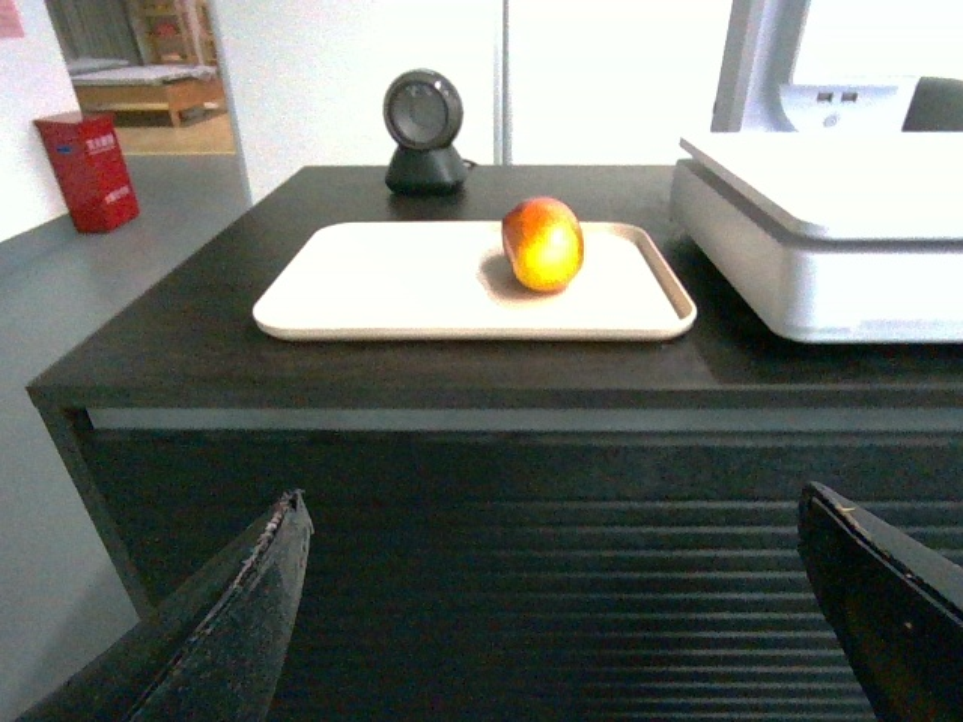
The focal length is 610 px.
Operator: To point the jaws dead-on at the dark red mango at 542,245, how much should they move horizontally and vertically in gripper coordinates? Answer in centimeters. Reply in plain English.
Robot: To line the gripper up with the dark red mango at 542,245 in its own frame, it should move 2.7 centimetres to the right and 7.3 centimetres down.
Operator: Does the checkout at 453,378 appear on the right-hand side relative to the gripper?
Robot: No
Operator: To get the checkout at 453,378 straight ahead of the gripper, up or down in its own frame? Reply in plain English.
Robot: To aim directly at the checkout at 453,378, the end effector must shift, in its own frame, down.
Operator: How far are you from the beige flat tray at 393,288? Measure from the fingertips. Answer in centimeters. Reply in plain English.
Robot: The separation between the fingertips and the beige flat tray at 393,288 measures 40.0 centimetres.
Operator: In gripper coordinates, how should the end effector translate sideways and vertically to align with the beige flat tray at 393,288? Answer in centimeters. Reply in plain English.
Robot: To center the beige flat tray at 393,288 on the tool axis, the gripper moves 8.7 centimetres to the left and 11.5 centimetres down.
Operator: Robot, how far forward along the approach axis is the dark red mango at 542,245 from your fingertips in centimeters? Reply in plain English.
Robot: The forward offset of the dark red mango at 542,245 from the gripper's fingertips along the gripper's axis is 35.1 centimetres.
